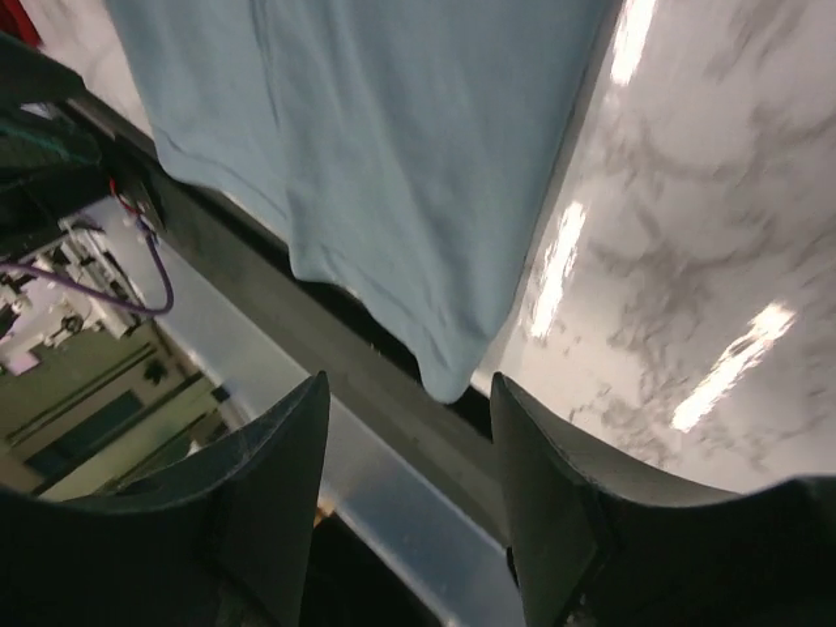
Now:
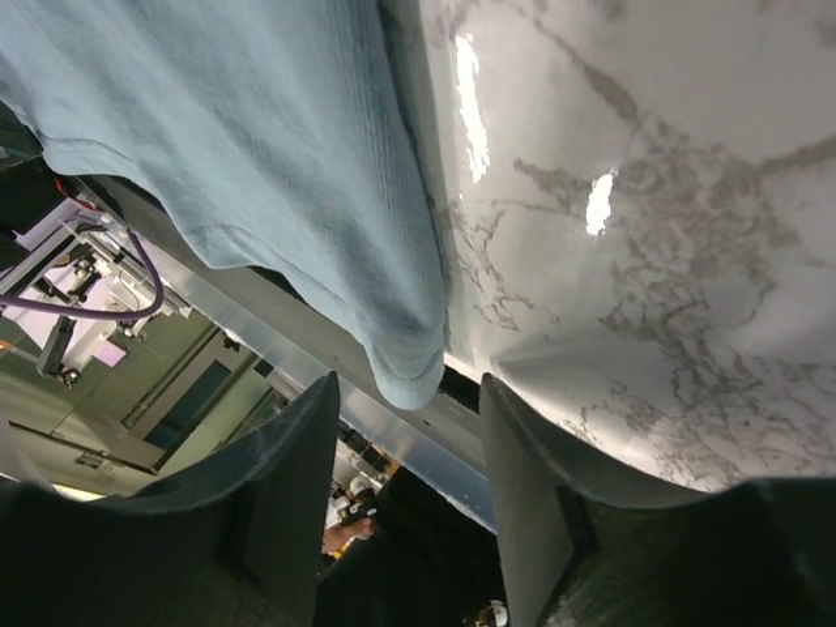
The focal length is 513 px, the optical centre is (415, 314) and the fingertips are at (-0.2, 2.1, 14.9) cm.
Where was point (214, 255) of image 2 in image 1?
[304, 268]
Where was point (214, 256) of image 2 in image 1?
[303, 269]
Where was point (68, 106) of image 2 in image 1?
[217, 131]
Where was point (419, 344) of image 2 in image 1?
[477, 347]
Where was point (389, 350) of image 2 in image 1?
[451, 348]
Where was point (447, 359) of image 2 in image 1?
[473, 377]
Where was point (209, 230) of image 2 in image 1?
[310, 248]
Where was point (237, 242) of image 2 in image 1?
[328, 260]
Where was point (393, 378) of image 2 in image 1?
[445, 371]
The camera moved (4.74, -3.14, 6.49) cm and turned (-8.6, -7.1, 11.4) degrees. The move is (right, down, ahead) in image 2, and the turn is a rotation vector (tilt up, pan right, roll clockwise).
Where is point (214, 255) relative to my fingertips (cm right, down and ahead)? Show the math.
Match in image 1: (304, 268)
Lens distortion: small
Corrected for the turn = (304, 268) rotated by (8.6, 7.1, -11.4) degrees = (353, 208)
Disparity in x = 353 - 214 = 139 px
Pixels from centre = 353 - 415 = -62 px
Depth = (focal length * move right - pixels from centre * move ahead) / disparity = (513 * 4.74 - (-62) * 6.49) / 139 = (2431.62 - (-402.38)) / 139 = 2834 / 139 = 20.4 cm
Right of the camera = (x - centre x) * depth / focal length = (214 - 415) * 20.4 / 513 = -8.0 cm
Down from the camera = (y - centre y) * depth / focal length = (255 - 314) * 20.4 / 513 = -2.3 cm
Offset = (right, down, depth) - fingertips = (-8.0, -2.3, 20.4) - (-0.2, 2.1, 14.9) = (-7.8, -4.4, 5.5) cm
Between the fingers? no
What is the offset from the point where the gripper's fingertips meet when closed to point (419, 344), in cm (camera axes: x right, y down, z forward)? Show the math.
Match in image 1: (477, 347)
Lens distortion: small
Corrected for the turn = (477, 347) rotated by (8.6, 7.1, -11.4) degrees = (541, 250)
Disparity in x = 541 - 419 = 122 px
Pixels from centre = 541 - 415 = 126 px
Depth = (focal length * move right - pixels from centre * move ahead) / disparity = (513 * 4.74 - 126 * 6.49) / 122 = (2431.62 - 817.74) / 122 = 1613.88 / 122 = 13.2 cm
Right of the camera = (x - centre x) * depth / focal length = (419 - 415) * 13.2 / 513 = 0.1 cm
Down from the camera = (y - centre y) * depth / focal length = (344 - 314) * 13.2 / 513 = 0.8 cm
Offset = (right, down, depth) - fingertips = (0.1, 0.8, 13.2) - (-0.2, 2.1, 14.9) = (0.3, -1.3, -1.7) cm
Between the fingers? no
